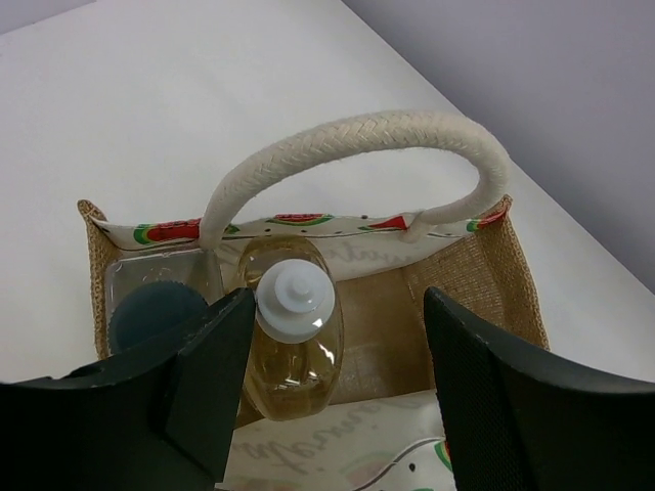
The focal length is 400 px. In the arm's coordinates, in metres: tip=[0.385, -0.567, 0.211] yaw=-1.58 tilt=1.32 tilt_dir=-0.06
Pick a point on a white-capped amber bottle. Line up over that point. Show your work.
White-capped amber bottle: pixel (297, 368)
Going straight down, the gripper lands at: (333, 300)
Offset right in the picture ≈ -0.010 m
Offset up in the picture ≈ -0.021 m
Picture right, in the arm's axes = (cos(yaw), sin(yaw)) = (cos(-1.58), sin(-1.58)) = (-0.009, -1.000)
Picture up, in the arm's axes = (-sin(yaw), cos(yaw)) = (1.000, -0.009)
Move = offset right × picture right + offset up × picture up = -0.010 × (-0.009, -1.000) + (-0.021) × (1.000, -0.009) = (-0.021, 0.010) m
Target = tip + move = (0.385, -0.567) + (-0.021, 0.010) = (0.364, -0.557) m
Distance to move = √((-0.021)² + 0.010²) = 0.023 m
Lined up before moving (within 0.02 m)? 0.023 ≥ 0.02, so no
